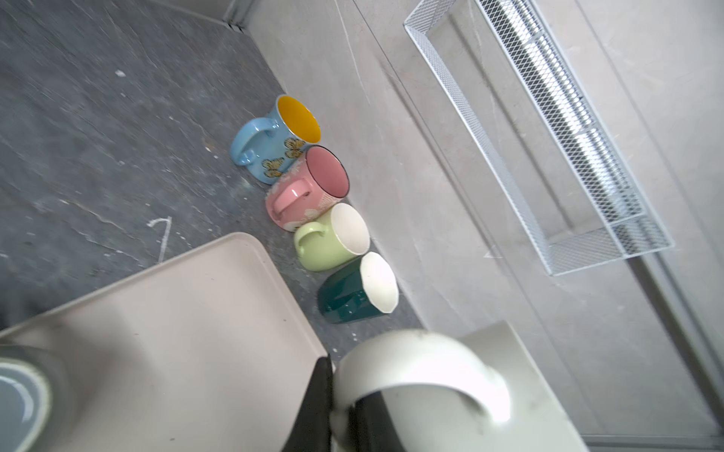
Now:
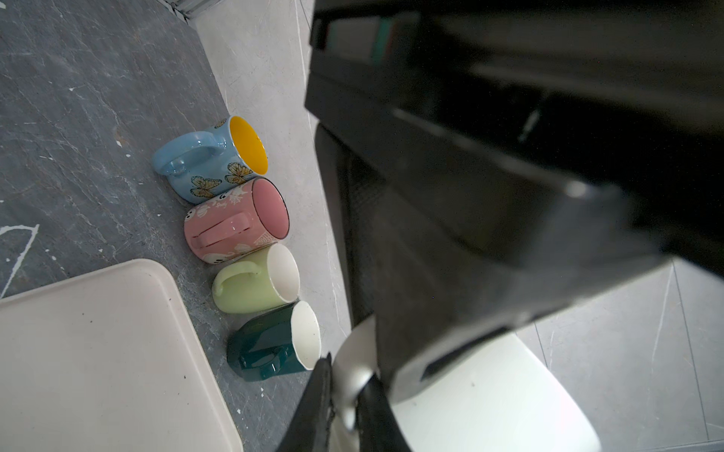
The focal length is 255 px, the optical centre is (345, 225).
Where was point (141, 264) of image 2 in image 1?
[238, 237]
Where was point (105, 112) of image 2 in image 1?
[194, 128]
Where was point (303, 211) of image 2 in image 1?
[372, 172]
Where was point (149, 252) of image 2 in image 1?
[243, 227]
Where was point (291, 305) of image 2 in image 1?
[360, 257]
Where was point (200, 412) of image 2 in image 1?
[301, 346]
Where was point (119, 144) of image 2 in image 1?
[208, 149]
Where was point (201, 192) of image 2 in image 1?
[272, 173]
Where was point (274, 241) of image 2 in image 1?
[335, 201]
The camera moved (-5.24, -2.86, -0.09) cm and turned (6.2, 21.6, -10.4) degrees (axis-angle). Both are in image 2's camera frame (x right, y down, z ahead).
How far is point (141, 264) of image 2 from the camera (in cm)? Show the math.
Match in image 1: (238, 237)
Lens distortion: small
With the camera's turn undone = (238, 237) rotated by (-6.2, -21.6, 10.4) degrees = (91, 237)
Shift in x = 91 - 141 = -50 px
Pixels from centre = 91 - 345 = -254 px
Depth = (focal length * move right - pixels from centre * move ahead) / shift = (255 * (-5.24) - (-254) * (-0.09)) / (-50) = (-1336.2 - 22.86) / (-50) = -1359.06 / (-50) = 27.2 cm
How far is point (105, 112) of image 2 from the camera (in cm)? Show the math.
Match in image 1: (194, 128)
Lens distortion: small
With the camera's turn undone = (194, 128) rotated by (-6.2, -21.6, 10.4) degrees = (60, 86)
Shift in x = 60 - 105 = -45 px
Pixels from centre = 60 - 345 = -285 px
Depth = (focal length * move right - pixels from centre * move ahead) / shift = (255 * (-5.24) - (-285) * (-0.09)) / (-45) = (-1336.2 - 25.65) / (-45) = -1361.85 / (-45) = 30.3 cm
